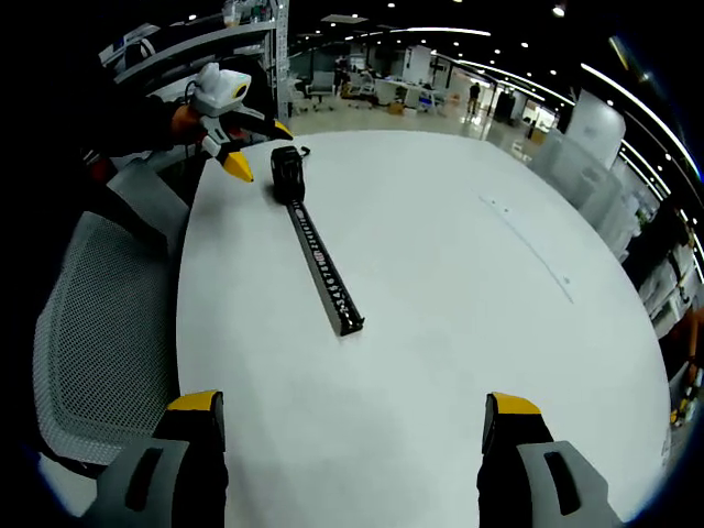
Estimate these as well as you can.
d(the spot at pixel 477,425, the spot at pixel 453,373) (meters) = 0.06
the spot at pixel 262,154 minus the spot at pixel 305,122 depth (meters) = -2.18
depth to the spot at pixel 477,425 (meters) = 0.17
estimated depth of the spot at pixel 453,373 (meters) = 0.21
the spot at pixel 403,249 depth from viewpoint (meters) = 0.30
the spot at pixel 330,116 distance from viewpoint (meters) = 2.86
